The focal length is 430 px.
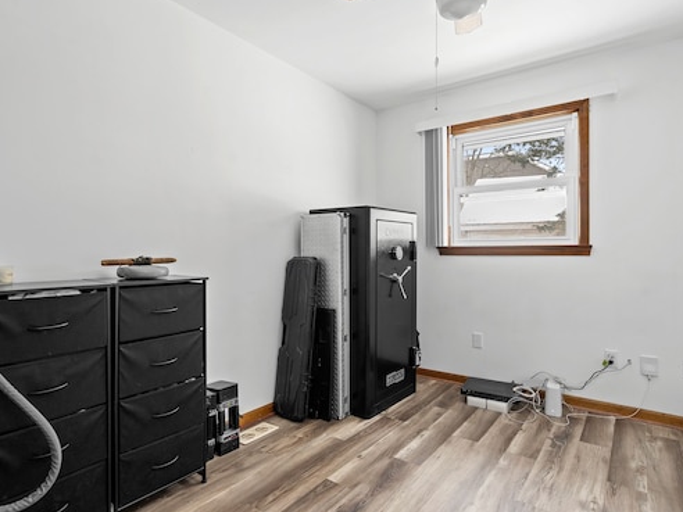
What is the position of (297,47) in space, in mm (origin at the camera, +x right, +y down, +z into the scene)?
(-297, -1388, 2878)

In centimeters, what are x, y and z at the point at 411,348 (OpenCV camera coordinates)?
(53, 71, 336)

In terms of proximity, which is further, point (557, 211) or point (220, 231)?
point (557, 211)

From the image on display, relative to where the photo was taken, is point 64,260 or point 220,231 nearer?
point 64,260

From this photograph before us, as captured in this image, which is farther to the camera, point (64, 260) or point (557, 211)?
point (557, 211)

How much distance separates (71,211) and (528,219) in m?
3.11

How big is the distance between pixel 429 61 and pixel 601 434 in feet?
8.80

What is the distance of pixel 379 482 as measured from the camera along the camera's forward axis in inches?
84.1

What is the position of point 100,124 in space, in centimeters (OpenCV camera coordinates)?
(-115, -63, 200)

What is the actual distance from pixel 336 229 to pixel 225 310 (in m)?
0.90

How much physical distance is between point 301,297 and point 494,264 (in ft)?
5.33

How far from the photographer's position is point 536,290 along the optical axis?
3371mm

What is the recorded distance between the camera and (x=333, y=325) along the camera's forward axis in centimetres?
291

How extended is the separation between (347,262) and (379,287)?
0.92ft

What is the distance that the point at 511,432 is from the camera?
2.79m

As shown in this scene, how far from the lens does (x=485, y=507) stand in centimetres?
197

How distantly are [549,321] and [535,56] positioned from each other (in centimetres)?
189

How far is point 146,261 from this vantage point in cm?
196

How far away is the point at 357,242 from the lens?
2.95 meters

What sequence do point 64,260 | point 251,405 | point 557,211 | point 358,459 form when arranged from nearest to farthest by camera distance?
point 64,260 → point 358,459 → point 251,405 → point 557,211

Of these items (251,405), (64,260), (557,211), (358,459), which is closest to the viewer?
(64,260)

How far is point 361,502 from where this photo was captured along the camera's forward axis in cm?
196

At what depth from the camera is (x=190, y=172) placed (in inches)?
95.6
